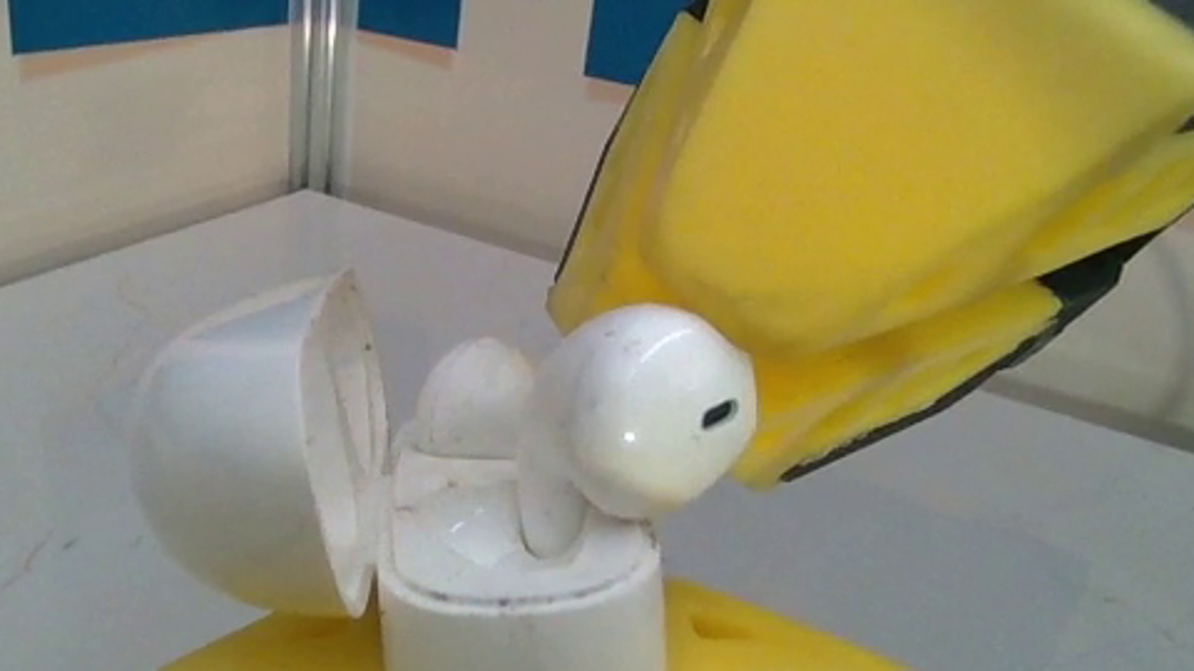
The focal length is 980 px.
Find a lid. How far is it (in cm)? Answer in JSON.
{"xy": [257, 441], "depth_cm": 6.0}
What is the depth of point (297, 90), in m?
0.819
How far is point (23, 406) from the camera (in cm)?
46.2
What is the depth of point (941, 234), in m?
0.067
